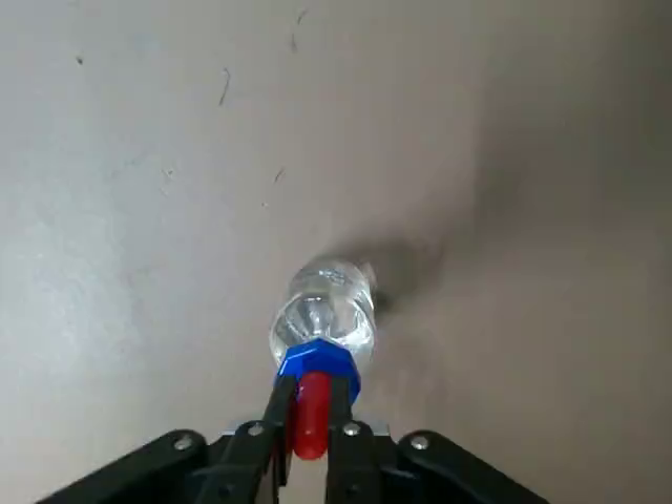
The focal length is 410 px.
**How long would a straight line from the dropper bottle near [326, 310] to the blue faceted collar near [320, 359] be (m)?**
0.046 metres

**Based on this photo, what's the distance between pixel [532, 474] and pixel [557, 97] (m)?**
0.267 metres

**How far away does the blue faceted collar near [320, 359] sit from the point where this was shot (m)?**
0.164 metres

